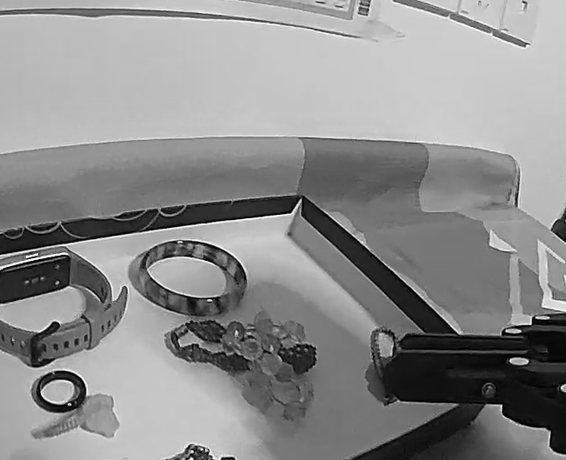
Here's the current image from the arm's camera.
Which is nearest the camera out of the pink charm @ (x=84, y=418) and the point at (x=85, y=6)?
The pink charm @ (x=84, y=418)
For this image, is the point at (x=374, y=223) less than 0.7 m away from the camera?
Yep
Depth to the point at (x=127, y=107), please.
0.353 m
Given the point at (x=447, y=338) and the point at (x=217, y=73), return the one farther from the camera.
The point at (x=217, y=73)
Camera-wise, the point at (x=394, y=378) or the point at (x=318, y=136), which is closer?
The point at (x=394, y=378)
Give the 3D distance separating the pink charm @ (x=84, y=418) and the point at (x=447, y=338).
0.147 m
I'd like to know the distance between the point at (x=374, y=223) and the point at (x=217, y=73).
0.168 m
